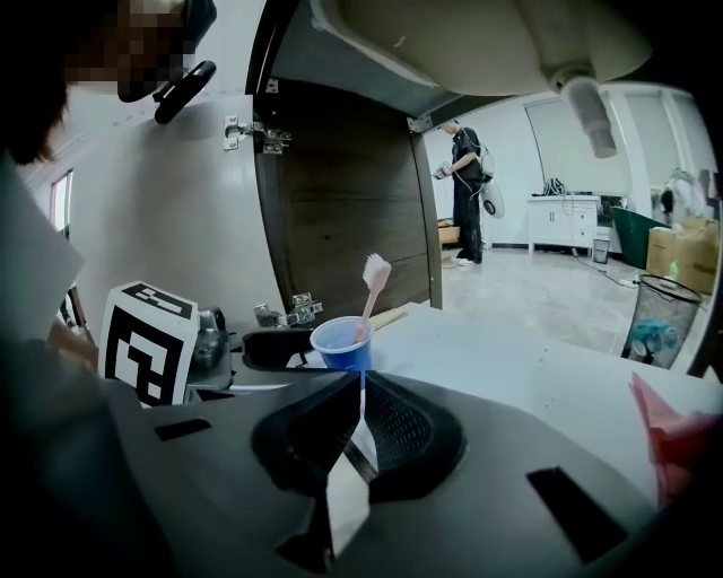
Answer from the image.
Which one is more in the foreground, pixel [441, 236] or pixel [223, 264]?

pixel [223, 264]

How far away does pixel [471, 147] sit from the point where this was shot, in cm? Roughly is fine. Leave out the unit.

123

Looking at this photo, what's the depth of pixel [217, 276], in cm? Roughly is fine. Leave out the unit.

18

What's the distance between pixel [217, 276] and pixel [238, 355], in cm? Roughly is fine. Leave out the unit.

13

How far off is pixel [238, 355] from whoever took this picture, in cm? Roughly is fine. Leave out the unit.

12

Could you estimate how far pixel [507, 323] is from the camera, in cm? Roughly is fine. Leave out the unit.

59

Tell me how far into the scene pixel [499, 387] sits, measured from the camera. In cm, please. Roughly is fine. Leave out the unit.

15

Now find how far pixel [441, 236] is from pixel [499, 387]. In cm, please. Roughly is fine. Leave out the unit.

164

